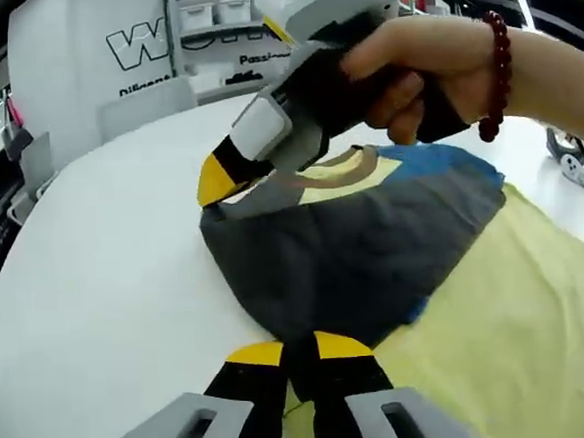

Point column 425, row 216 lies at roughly 18 cm from the camera.
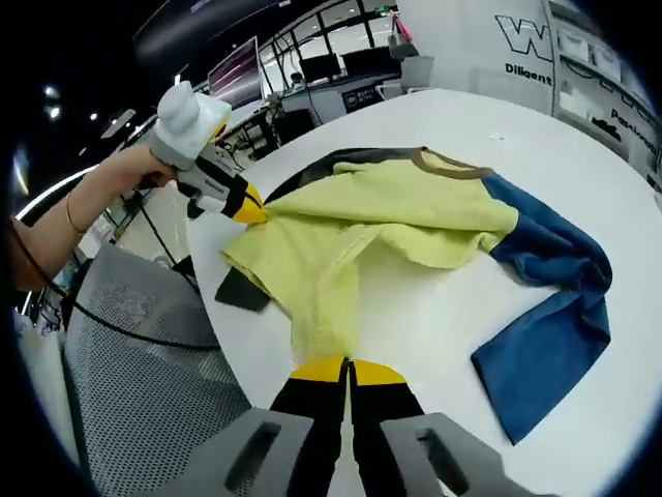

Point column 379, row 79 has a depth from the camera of 169 cm.
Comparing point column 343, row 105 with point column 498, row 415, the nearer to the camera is point column 498, row 415.
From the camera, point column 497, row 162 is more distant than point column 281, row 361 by 10 cm.
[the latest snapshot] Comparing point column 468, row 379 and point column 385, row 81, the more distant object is point column 385, row 81.
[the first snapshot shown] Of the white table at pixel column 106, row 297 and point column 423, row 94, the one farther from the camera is the white table at pixel column 106, row 297.
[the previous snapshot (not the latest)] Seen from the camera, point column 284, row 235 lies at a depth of 17 cm.
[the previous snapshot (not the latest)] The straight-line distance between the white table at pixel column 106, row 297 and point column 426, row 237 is 26 cm.
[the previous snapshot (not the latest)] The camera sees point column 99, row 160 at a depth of 47 cm.
